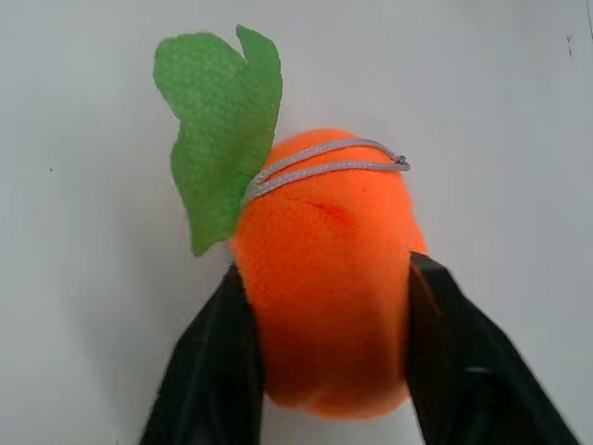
Query: Along the viewing direction, how far away is the spot at (254, 67)? In cm, please.
Result: 8.0 cm
Query: Report the point-to-point distance between the spot at (414, 331) and the spot at (348, 376). In cm, please.
Result: 1.6 cm
Query: I need to know if the spot at (414, 331) is closer than 4 cm to the camera. Reply YES or NO.
Result: NO
Query: Where along the depth axis is the spot at (206, 114), counting from the camera? In cm, please.
Result: 7.4 cm
Query: How far back from the lens is the spot at (348, 376)? In cm, please.
Result: 7.3 cm
Query: distance camera the spot at (392, 231)
In cm, please.
Result: 7.9 cm
